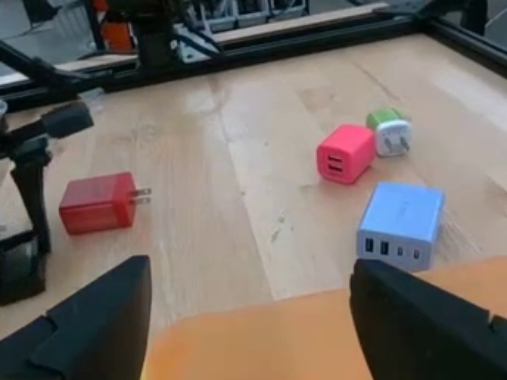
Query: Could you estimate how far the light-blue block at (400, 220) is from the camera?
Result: about 29.8cm
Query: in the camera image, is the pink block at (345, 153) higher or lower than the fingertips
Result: higher
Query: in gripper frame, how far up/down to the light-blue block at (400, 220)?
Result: down by 6.5cm
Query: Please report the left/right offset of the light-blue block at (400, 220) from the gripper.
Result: right by 11.2cm
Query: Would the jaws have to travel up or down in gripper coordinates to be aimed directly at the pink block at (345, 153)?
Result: down
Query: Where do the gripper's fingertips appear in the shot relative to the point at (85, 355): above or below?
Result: above
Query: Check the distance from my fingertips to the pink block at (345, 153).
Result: about 28.2cm
